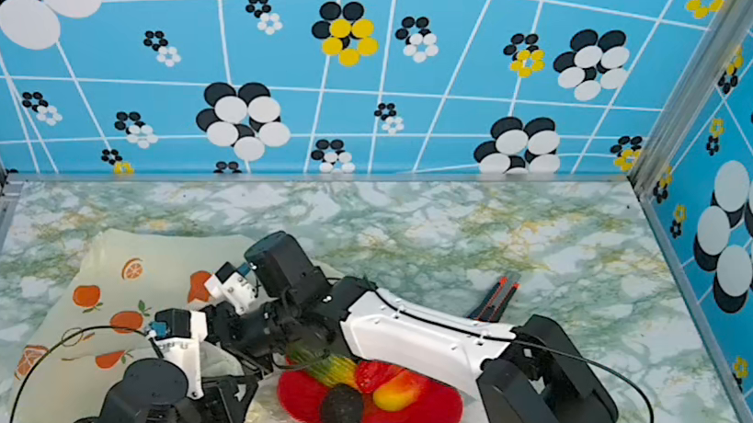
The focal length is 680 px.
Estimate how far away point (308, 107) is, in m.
1.166
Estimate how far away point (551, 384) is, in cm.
61.3
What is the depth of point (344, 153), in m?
1.232
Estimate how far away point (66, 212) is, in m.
1.187
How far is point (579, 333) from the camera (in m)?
1.036
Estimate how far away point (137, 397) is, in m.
0.562
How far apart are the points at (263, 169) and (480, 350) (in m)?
0.747
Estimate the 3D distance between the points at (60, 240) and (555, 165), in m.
0.897
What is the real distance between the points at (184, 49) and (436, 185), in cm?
50.4
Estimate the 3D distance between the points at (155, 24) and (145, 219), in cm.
32.6
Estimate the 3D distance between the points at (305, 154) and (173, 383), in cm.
72.6
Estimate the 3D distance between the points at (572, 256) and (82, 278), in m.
0.789
